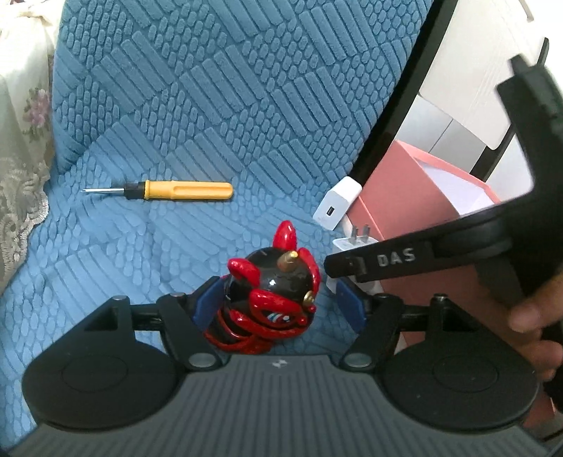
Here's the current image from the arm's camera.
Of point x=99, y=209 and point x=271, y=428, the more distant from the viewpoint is point x=99, y=209.
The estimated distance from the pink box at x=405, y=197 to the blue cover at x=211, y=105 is twenty-three centimetres.
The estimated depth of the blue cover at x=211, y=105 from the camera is twenty-four centimetres.
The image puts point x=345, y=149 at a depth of thirty-one centimetres.
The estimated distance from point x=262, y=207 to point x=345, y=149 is twelve centimetres.
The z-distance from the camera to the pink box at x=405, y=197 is twenty-seven centimetres.
